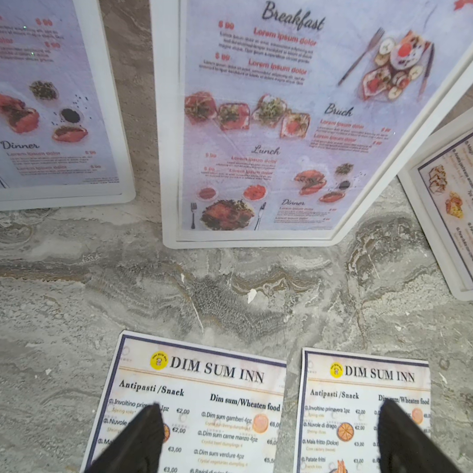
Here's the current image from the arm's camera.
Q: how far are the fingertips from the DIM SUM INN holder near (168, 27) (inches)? about 5.5 inches
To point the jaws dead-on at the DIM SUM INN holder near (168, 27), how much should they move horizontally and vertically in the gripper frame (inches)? 1.6 inches to the left; 4.2 inches up
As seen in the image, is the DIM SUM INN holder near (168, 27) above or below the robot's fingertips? above
